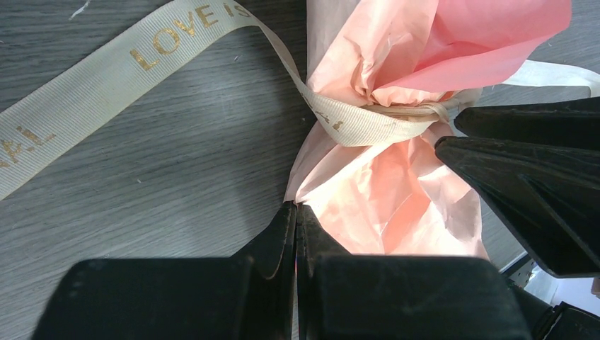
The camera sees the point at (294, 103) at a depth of 18.1 cm.
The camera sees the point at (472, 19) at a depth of 11.9 cm.
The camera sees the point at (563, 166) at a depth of 11.4 cm.
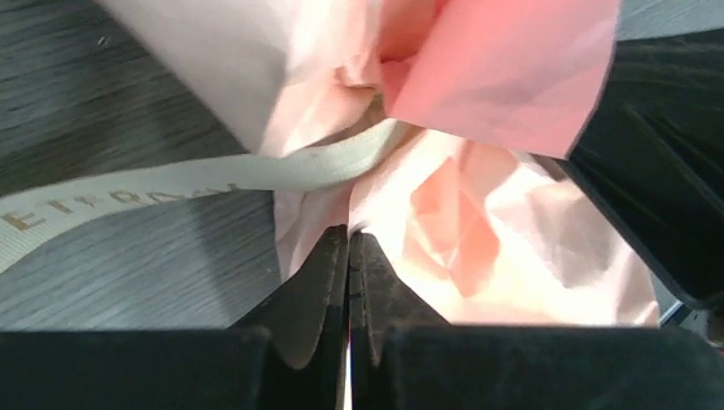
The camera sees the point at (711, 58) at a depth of 12.3 cm.
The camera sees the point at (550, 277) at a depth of 17.2 cm.
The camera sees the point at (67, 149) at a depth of 14.6 cm.
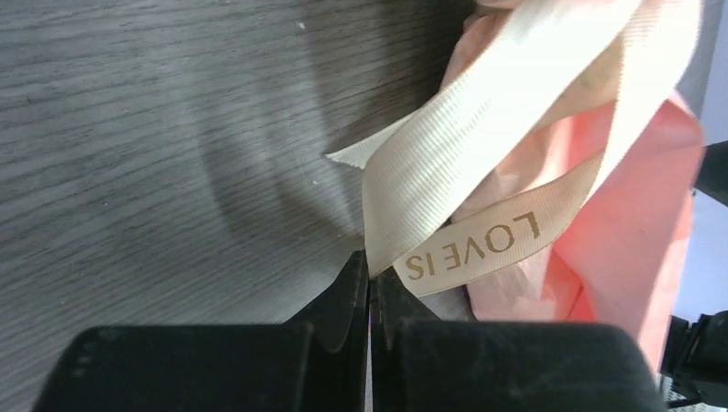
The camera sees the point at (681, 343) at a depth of 38.6 cm.
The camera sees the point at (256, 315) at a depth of 14.6 cm.
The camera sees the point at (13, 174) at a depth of 9.5 cm.
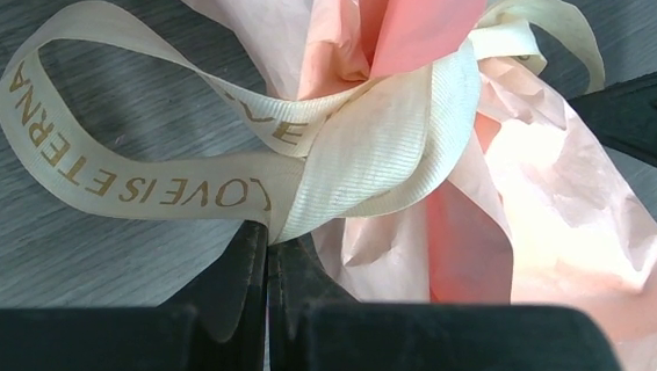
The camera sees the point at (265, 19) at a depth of 10.8 cm.
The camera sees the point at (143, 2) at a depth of 16.9 cm.
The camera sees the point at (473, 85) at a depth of 13.6 cm.
